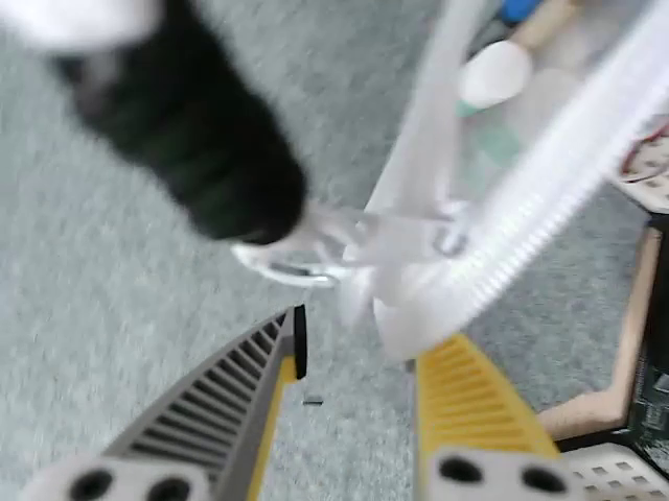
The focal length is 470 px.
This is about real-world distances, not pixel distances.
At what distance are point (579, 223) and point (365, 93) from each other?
0.146 metres

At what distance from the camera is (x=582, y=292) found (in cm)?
25.1

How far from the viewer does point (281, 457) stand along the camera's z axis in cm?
30.3

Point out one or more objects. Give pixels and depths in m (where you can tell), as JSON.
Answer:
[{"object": "white zip", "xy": [549, 193]}, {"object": "stationery", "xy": [497, 74]}, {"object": "wooden board", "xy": [600, 407], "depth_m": 0.245}]

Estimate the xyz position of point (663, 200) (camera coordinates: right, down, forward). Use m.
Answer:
(0.163, -0.021, 0.229)

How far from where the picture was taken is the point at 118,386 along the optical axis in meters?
0.350

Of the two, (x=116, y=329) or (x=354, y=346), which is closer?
(x=354, y=346)

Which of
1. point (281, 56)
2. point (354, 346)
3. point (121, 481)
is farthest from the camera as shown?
point (281, 56)

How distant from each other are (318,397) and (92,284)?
19.7 cm

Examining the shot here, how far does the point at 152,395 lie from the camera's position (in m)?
0.339

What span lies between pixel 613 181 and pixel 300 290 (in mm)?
184

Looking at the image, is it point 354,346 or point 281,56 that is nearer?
point 354,346

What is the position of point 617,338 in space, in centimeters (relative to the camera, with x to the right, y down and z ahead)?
(15.0, 4.8, 24.4)

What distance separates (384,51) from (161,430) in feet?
0.885

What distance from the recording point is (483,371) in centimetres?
10.6

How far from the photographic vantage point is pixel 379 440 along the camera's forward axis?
0.925 feet

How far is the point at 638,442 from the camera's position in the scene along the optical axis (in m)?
0.234

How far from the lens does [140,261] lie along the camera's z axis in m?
0.351
